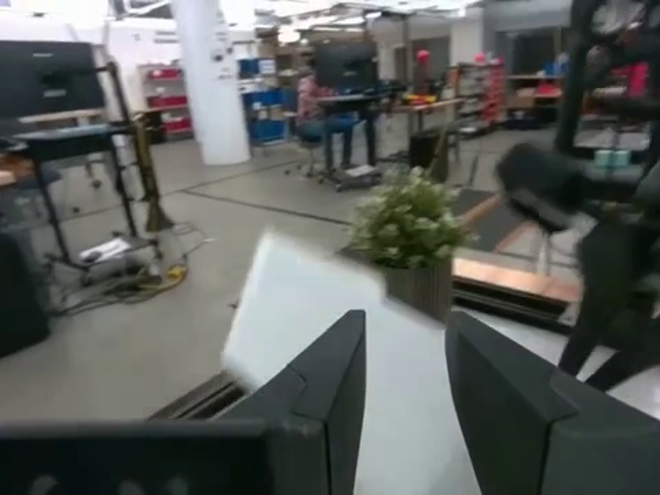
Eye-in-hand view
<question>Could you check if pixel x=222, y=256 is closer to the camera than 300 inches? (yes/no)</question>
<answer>Yes.</answer>
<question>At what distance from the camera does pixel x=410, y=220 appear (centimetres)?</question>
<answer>57.4 centimetres.</answer>
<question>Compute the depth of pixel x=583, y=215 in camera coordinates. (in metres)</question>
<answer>0.209 metres.</answer>
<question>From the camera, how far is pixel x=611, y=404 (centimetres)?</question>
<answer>5.9 centimetres.</answer>
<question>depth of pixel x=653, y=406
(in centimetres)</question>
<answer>44.1 centimetres.</answer>
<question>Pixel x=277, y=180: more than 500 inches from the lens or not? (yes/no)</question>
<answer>No.</answer>
